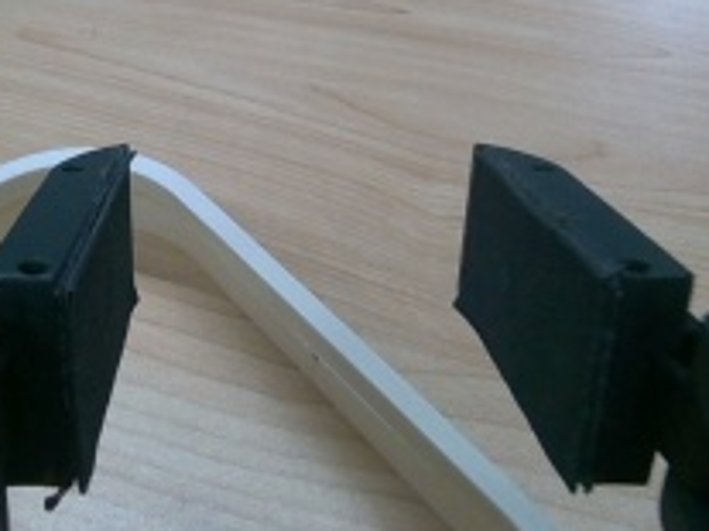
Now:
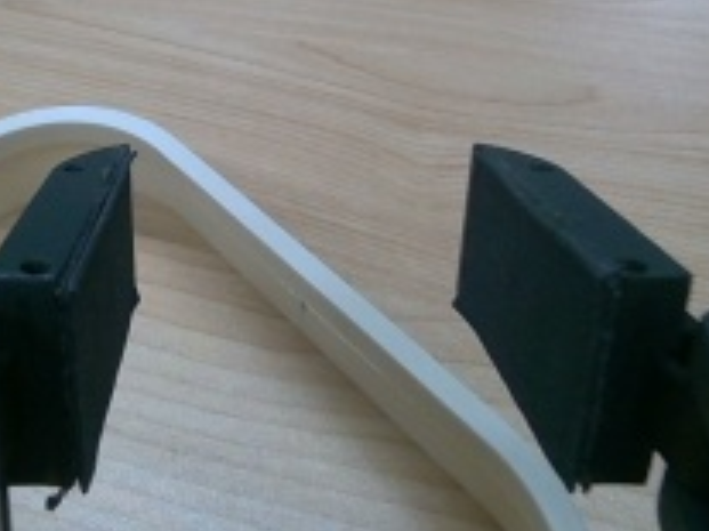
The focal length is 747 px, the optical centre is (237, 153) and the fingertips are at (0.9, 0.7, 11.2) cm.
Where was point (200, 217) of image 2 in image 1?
[210, 258]
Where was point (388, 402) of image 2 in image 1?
[397, 458]
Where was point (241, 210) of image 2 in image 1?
[249, 252]
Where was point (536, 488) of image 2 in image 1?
out of view
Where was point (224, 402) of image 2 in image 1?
[232, 451]
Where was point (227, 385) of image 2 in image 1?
[236, 433]
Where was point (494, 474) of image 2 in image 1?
out of view
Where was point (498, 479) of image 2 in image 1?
out of view
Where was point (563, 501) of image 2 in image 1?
out of view
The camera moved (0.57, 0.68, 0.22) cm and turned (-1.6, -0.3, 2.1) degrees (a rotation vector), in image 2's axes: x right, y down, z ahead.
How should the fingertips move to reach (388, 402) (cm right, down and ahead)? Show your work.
Same point in image 1: (397, 458)
Lens distortion: small
Without the rotation = (397, 458) rotated by (1.6, 0.3, -2.1) degrees = (410, 428)
Parallax in y = 428 - 402 = 26 px
Pixels from centre = 428 - 153 = 275 px
Depth = (focal length × move down - pixels from centre × move ahead) / parallax = (747 × 0.68 - 275 × 0.22) / 26 = (507.96 - 60.5) / 26 = 447.46 / 26 = 17.2 cm
Right of the camera = (x - centre x) × depth / focal length = (388 - 237) × 17.2 / 747 = 3.5 cm
Down from the camera = (y - centre y) × depth / focal length = (402 - 153) × 17.2 / 747 = 5.7 cm
Offset = (right, down, depth) - fingertips = (3.5, 5.7, 17.2) - (0.9, 0.7, 11.2) = (2.6, 5.0, 6.0) cm
If I closed now, would that point be between the fingertips? no
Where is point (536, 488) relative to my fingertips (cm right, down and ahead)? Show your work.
Same point in image 1: out of view, so can't triangulate
Estimated depth ≈ 13.1 cm
Right of the camera = (x - centre x) × depth / focal length = (536 - 237) × 13.1 / 747 = 5.2 cm
Down from the camera = (y - centre y) × depth / focal length = (488 - 153) × 13.1 / 747 = 5.9 cm
Offset = (right, down, depth) - fingertips = (5.2, 5.9, 13.1) - (0.9, 0.7, 11.2) = (4.3, 5.2, 1.9) cm
If I closed now, would that point be between the fingertips? no
